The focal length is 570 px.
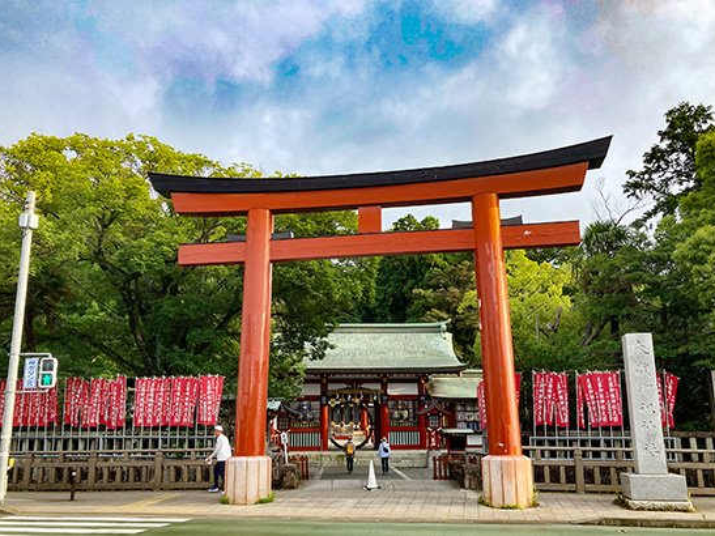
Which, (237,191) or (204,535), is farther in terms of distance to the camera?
(237,191)

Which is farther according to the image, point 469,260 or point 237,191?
point 469,260

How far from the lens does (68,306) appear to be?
19618mm

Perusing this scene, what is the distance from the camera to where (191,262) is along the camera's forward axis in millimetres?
13619

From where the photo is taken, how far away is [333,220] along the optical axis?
19.2 meters

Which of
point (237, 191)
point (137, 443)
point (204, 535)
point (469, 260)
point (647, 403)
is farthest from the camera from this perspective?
point (469, 260)

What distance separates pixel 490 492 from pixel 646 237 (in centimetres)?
1154

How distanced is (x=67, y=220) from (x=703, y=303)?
17099 mm

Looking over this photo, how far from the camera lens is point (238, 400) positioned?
495 inches

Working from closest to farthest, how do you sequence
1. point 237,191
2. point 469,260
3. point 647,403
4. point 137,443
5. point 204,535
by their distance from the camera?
point 204,535, point 647,403, point 237,191, point 137,443, point 469,260

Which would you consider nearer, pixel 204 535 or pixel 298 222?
pixel 204 535

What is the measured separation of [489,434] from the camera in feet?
38.4

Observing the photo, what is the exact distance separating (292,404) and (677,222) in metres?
18.8

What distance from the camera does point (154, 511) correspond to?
11.1 meters

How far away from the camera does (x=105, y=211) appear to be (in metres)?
16.7

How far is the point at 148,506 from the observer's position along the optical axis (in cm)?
1189

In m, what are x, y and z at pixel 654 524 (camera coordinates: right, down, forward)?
(5.12, 4.43, 9.75)

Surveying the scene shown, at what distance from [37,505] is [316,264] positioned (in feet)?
31.3

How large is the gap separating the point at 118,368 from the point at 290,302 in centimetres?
747

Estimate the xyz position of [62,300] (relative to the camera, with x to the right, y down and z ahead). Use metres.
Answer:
(-9.57, 1.04, 18.69)

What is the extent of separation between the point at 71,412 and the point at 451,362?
58.7ft

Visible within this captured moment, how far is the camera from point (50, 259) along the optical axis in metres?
15.8

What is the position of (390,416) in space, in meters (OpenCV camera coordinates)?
(1.63, 7.38, 28.35)
